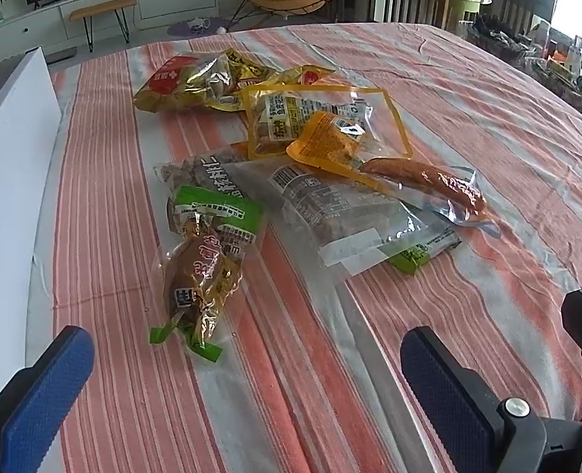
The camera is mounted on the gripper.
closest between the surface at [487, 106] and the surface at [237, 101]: The surface at [237, 101]
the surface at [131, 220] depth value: 27 cm
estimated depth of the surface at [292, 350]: 20 cm
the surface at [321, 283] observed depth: 24 cm
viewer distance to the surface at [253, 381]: 19 cm
